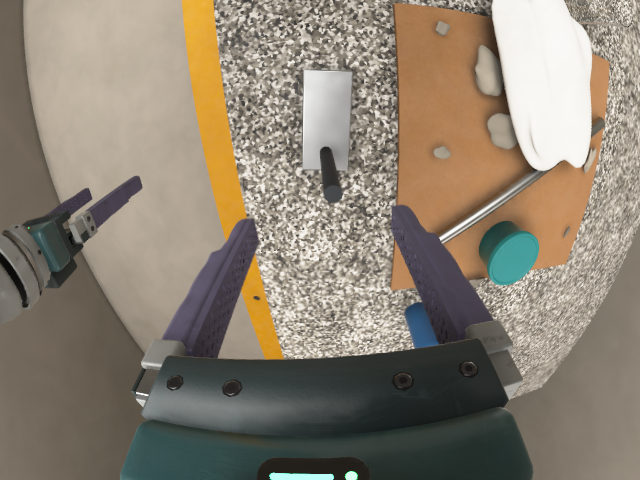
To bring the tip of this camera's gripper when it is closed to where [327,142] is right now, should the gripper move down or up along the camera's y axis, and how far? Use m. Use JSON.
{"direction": "up", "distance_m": 0.113}

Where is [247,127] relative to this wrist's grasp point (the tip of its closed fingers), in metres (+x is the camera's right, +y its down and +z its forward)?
(-0.096, -0.137, 0.174)

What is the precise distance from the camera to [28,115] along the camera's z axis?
0.856 m

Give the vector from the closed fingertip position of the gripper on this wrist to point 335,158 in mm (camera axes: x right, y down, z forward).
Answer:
(18, -95, 187)

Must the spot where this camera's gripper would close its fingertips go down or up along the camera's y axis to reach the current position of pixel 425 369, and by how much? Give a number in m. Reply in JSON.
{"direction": "down", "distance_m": 0.037}

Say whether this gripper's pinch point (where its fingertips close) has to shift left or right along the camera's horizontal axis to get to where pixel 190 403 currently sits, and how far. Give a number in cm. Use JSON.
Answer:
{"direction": "left", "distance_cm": 3.0}

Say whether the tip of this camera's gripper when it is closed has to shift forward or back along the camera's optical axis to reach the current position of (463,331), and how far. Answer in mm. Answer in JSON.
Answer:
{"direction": "back", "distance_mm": 94}

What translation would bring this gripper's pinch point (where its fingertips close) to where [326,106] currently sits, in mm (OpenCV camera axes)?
(6, -152, 152)

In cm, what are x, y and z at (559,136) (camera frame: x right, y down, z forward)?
(34.2, -14.8, 28.6)

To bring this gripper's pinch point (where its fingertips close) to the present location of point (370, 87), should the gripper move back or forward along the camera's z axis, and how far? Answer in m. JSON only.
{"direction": "forward", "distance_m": 0.150}

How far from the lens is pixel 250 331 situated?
5.650 feet

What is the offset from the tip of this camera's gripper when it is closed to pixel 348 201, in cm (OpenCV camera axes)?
(3.9, -4.5, 23.4)

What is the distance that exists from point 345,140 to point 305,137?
0.050 m

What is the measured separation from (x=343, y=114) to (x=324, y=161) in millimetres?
83

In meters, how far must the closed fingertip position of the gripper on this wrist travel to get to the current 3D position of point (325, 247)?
0.275

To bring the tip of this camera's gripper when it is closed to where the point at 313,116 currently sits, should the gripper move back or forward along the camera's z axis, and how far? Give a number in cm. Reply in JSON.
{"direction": "forward", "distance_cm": 15.8}

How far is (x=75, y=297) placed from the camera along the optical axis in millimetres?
1274

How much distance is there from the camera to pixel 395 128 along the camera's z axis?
1.138 feet

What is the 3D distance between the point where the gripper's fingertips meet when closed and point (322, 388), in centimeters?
12.1
